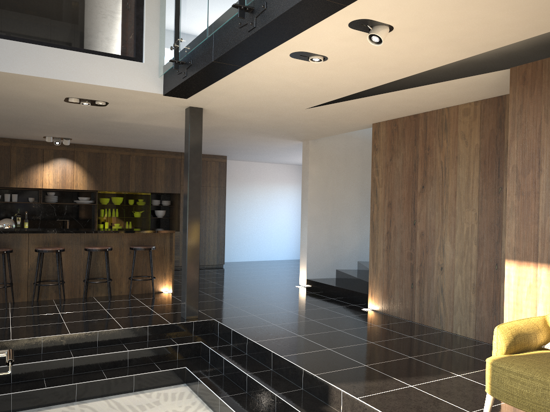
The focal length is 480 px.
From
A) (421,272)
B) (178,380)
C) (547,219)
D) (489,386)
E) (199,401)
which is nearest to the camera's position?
(489,386)

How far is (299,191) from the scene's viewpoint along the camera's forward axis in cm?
1365

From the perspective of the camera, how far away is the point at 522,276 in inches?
158

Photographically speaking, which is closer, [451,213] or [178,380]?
[178,380]

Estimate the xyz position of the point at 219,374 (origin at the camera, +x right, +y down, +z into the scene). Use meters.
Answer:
(-0.59, 1.73, 5.09)

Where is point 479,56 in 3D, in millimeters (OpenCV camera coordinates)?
(2075, -1581, 4824)

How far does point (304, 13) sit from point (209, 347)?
382 centimetres

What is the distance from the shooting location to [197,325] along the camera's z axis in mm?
5939

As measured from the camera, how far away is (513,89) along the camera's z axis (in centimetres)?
411

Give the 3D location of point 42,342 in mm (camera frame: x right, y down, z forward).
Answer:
(-2479, 1389, 5083)

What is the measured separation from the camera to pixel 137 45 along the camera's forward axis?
5321mm

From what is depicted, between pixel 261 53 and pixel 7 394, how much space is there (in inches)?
152

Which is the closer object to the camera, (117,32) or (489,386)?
(489,386)

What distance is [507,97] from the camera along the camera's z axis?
16.6 feet

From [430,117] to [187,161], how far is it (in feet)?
10.2

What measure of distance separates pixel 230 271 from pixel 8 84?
6.54 meters

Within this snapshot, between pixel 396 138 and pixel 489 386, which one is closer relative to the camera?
pixel 489 386

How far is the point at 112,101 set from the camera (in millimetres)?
5831

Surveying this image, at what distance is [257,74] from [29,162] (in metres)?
6.84

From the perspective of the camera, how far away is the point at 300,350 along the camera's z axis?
4792 millimetres

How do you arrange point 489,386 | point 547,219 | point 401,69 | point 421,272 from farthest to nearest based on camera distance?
1. point 421,272
2. point 401,69
3. point 547,219
4. point 489,386

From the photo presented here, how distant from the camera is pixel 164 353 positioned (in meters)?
5.46

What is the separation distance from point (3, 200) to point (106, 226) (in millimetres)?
2106
